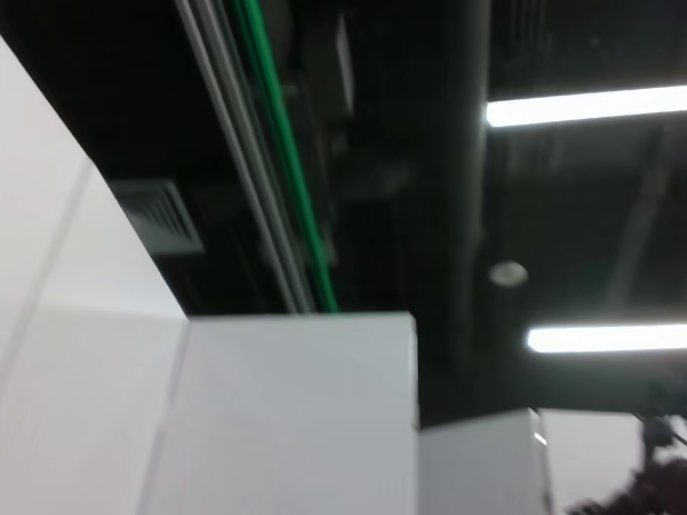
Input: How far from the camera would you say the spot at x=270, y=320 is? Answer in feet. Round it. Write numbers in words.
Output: Four feet.
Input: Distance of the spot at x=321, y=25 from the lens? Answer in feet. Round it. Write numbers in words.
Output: Eight feet.
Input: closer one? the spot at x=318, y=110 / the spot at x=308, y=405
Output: The spot at x=308, y=405.
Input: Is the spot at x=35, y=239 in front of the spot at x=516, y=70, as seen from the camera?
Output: Yes.
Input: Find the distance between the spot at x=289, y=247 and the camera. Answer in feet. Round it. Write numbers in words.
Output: Ten feet.
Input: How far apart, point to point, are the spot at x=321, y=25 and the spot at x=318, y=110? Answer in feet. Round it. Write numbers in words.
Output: One foot.
